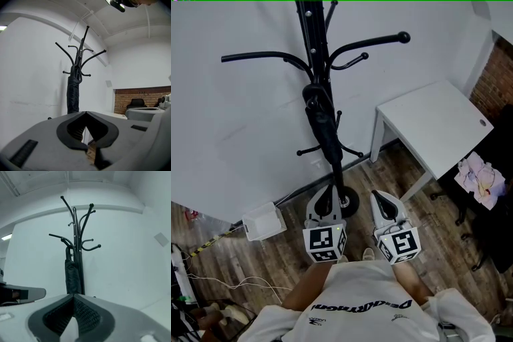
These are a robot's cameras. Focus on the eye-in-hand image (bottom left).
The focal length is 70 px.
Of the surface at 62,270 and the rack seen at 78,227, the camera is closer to the rack seen at 78,227.
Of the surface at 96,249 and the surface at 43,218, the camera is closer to the surface at 96,249.
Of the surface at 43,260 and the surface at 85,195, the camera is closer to the surface at 43,260.
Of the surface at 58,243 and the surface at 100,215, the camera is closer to the surface at 58,243.
